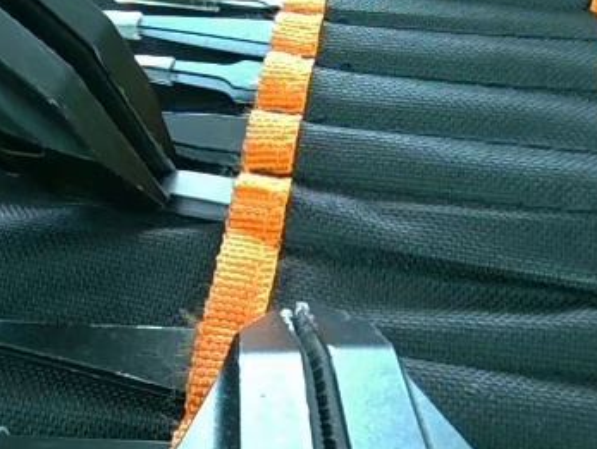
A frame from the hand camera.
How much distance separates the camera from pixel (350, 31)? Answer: 15.0 cm
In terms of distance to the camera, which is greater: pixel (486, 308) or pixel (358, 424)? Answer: Pixel (486, 308)
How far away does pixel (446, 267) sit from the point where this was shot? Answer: 12.0 cm
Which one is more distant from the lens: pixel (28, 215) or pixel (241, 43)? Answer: Pixel (241, 43)
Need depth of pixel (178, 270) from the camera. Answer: 11.9 cm
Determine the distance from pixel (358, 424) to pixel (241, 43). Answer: 10.0 cm
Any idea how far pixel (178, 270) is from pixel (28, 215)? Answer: 3.1 cm
